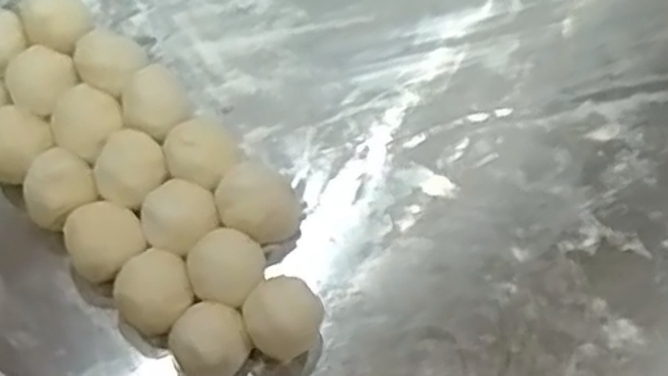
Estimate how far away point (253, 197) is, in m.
0.46
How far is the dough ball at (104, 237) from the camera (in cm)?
47.6
